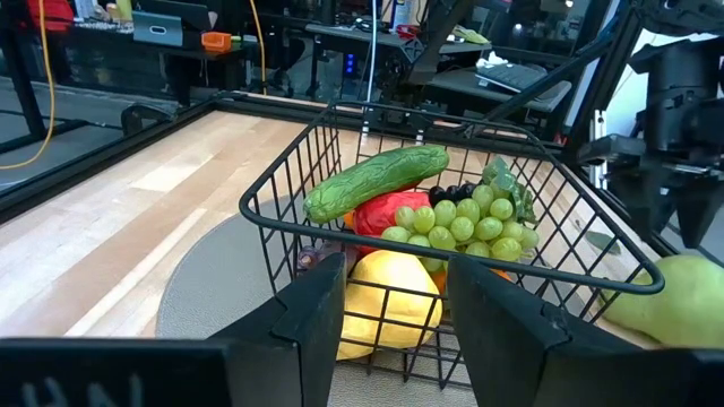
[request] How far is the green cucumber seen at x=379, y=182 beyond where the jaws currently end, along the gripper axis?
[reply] Still 8.7 in.
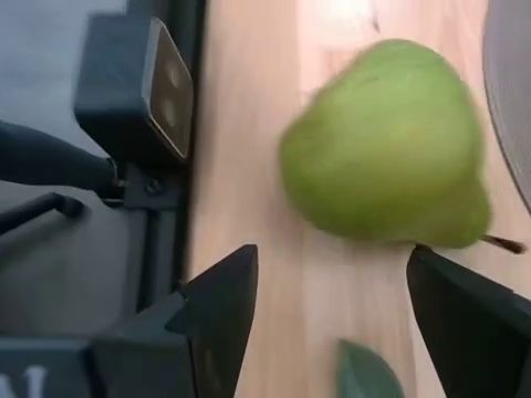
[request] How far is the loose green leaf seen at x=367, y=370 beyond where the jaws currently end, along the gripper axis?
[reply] Still 0.5 in.
